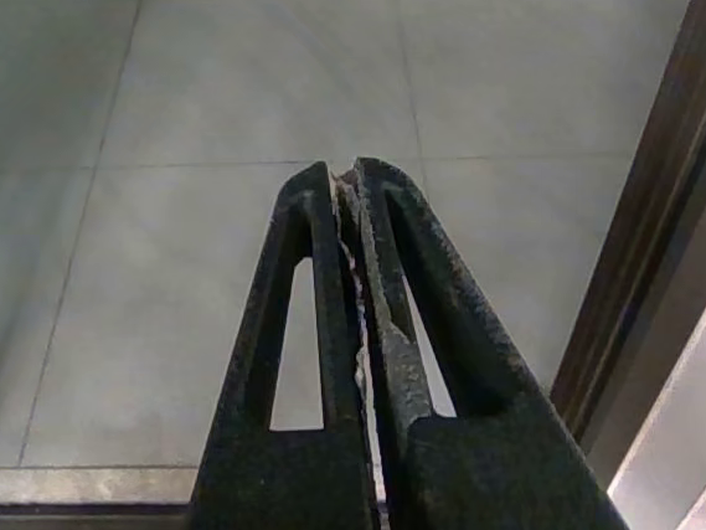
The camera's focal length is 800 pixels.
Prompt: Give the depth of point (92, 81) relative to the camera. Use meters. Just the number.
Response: 1.607

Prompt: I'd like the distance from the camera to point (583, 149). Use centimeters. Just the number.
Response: 150.9

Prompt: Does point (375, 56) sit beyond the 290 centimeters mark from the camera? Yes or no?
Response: no

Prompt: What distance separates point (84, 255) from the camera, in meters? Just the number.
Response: 1.327

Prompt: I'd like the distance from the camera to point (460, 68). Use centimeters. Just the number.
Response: 165.5

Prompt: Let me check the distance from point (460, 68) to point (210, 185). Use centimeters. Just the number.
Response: 59.4

